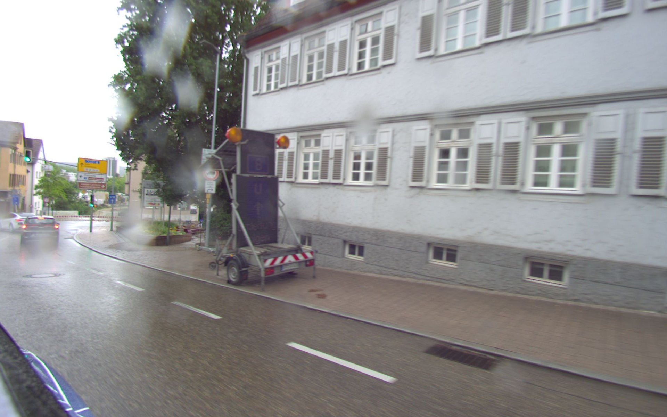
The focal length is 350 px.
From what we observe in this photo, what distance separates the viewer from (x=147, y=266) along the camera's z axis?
1067cm

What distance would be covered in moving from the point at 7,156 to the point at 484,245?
180 ft

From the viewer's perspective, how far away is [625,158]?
5.68m

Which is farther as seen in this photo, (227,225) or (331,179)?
(227,225)

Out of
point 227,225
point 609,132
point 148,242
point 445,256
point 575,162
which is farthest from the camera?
point 148,242

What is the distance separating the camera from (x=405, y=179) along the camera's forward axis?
8.29 m

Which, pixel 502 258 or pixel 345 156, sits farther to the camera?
pixel 345 156

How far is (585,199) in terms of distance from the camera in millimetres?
6061

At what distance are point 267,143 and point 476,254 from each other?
5.34 m

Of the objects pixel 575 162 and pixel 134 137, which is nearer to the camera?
pixel 575 162

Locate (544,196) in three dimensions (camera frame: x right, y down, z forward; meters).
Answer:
(4.02, -0.20, 6.45)

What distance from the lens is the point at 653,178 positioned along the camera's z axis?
5.45 m

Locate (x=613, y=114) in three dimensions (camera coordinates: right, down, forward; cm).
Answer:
(477, -150, 580)

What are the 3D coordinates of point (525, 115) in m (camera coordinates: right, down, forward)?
(3.77, -1.71, 6.63)

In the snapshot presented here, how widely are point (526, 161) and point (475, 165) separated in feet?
3.19

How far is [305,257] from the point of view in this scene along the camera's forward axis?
805cm

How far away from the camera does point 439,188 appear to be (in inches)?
305

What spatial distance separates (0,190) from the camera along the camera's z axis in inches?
1643

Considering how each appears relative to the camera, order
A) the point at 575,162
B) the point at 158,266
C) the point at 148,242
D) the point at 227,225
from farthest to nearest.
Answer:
the point at 148,242 > the point at 227,225 > the point at 158,266 > the point at 575,162

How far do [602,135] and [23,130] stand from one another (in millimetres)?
65049

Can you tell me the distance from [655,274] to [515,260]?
1970mm

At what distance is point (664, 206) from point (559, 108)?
223 centimetres

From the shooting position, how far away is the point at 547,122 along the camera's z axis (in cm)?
673
